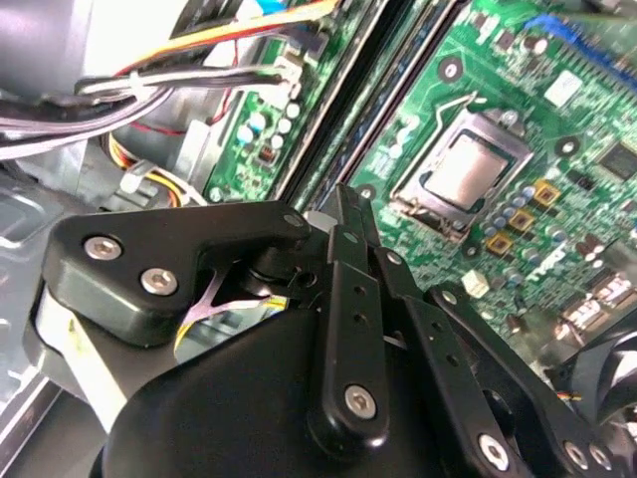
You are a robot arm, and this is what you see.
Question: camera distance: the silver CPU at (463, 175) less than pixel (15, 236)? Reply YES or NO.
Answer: NO

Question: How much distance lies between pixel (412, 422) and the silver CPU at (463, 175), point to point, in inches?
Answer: Estimated: 6.2 in.

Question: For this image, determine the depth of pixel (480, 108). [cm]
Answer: It's about 19.2 cm away.

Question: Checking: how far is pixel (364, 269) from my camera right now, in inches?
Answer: Estimated at 4.5 in.

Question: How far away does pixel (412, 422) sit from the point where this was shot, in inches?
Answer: Around 3.0 in.

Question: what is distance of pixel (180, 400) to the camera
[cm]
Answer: Its depth is about 5.9 cm.

